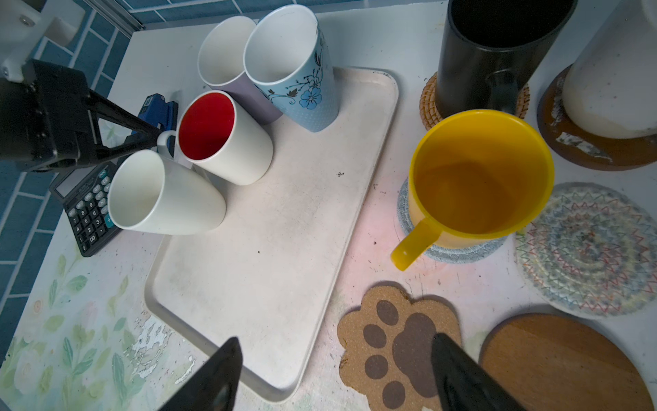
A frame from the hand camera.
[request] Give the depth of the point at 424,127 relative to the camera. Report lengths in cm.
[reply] 27.3 centimetres.
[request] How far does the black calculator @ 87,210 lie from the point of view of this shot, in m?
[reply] 0.399 metres.
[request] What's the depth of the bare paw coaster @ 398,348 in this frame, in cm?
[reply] 23.0 centimetres.
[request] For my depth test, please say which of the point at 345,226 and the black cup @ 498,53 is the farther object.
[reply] The point at 345,226.
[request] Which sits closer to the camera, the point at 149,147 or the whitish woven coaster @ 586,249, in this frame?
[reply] The whitish woven coaster @ 586,249.
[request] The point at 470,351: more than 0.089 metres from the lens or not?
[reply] Yes.
